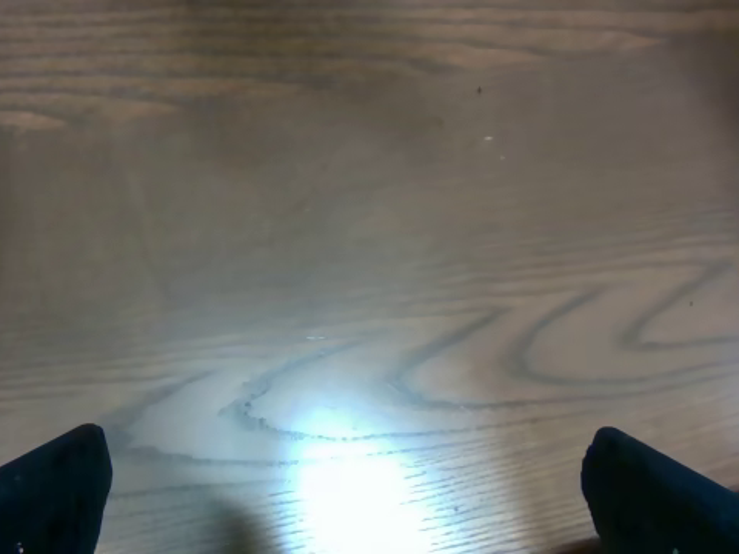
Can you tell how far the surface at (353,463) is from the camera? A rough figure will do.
36 centimeters.
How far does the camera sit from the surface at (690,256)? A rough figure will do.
41 centimeters.
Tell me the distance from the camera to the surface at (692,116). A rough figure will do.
41 centimeters.
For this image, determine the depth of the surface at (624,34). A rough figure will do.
39 centimeters.
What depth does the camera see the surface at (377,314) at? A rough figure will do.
36 centimeters.
